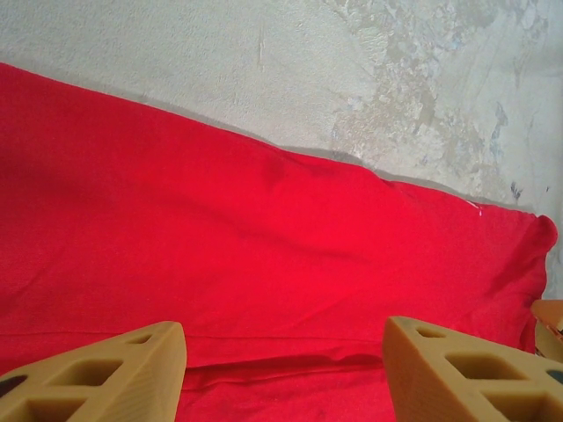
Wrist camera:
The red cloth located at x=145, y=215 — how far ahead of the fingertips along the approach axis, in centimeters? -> 7.0cm in the pointing direction.
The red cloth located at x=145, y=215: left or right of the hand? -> Easy: left.
